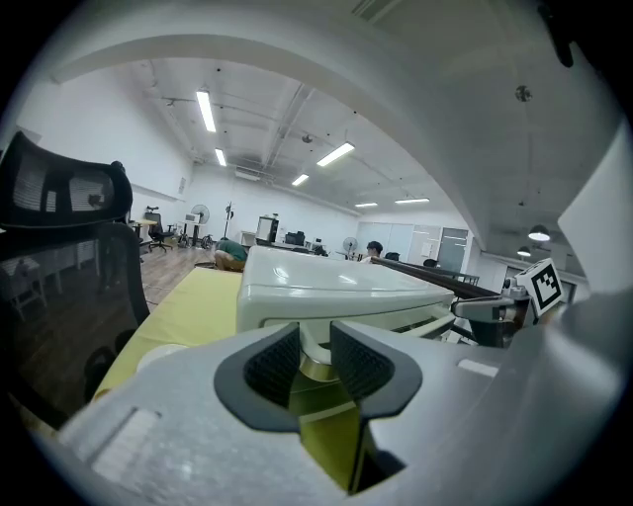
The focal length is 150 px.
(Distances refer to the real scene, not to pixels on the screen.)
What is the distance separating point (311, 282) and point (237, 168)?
6087 mm

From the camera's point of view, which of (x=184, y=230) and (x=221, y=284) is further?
(x=184, y=230)

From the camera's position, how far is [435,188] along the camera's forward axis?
360.7 centimetres

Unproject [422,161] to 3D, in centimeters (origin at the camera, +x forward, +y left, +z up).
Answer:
(132.7, -122.6, 100.0)

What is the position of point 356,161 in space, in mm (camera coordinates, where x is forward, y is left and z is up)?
(3716, -1156, 2449)

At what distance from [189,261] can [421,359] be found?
398.0cm

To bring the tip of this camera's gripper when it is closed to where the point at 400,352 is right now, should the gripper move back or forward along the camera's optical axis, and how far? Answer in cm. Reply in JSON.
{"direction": "back", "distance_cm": 5.7}

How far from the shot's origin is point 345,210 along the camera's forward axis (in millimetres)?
5941

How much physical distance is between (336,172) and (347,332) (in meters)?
5.251

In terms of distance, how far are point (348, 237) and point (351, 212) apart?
1.064m

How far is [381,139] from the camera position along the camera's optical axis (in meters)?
2.677

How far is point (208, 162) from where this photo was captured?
14.019 ft

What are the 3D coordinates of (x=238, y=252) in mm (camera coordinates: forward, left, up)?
(2430, 1330, -58)

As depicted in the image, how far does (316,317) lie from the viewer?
5.23 inches

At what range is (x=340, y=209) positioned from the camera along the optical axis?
19.687 ft

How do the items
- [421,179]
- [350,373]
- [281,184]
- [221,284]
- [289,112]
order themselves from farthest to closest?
[281,184], [421,179], [289,112], [221,284], [350,373]

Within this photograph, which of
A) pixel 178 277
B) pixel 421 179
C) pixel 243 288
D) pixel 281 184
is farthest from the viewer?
pixel 281 184

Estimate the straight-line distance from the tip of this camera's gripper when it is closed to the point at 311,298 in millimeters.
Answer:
26

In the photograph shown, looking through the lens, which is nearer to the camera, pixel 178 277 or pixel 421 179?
pixel 178 277

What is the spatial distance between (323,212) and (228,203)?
367.8cm

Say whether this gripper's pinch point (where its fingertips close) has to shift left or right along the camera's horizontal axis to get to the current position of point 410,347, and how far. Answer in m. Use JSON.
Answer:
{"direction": "right", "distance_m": 0.037}

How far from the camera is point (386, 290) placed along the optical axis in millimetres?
194

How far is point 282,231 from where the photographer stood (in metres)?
5.689

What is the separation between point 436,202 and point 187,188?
337.58 inches

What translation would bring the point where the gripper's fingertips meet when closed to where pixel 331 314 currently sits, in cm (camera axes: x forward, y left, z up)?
(2.8, -0.8, -1.1)

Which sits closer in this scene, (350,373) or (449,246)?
(350,373)

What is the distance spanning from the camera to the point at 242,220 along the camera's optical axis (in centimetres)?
514.4
